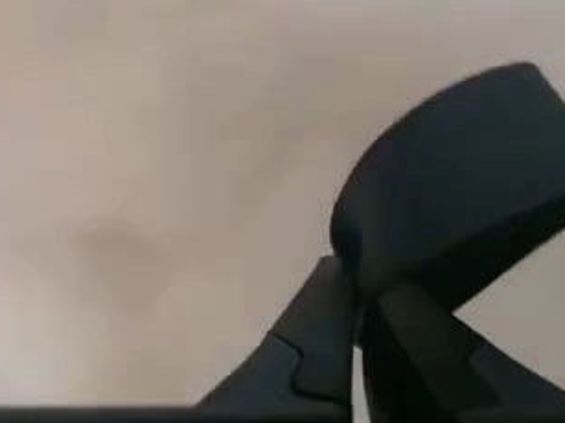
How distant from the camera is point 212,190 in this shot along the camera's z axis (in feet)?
0.569

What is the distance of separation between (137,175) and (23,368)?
0.081 metres

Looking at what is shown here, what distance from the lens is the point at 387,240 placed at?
99mm

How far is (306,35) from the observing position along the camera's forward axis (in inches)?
6.13

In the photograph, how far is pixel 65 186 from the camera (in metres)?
0.182

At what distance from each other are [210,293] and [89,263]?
39 mm

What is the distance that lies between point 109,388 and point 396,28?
5.68 inches

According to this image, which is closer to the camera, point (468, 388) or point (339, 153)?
point (468, 388)

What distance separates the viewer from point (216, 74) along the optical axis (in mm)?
163

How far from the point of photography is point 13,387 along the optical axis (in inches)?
8.17

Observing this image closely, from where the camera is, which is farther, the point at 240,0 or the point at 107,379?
the point at 107,379

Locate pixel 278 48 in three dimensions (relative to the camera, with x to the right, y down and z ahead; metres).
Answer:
(-0.001, -0.044, 0.158)

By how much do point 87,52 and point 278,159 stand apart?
6.2 cm

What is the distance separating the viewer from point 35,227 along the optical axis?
7.39 inches

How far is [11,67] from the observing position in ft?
0.569

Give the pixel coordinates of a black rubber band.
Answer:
[470,186]

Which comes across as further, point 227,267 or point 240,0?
point 227,267

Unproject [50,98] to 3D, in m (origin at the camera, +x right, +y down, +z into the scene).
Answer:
(-0.067, -0.033, 0.174)
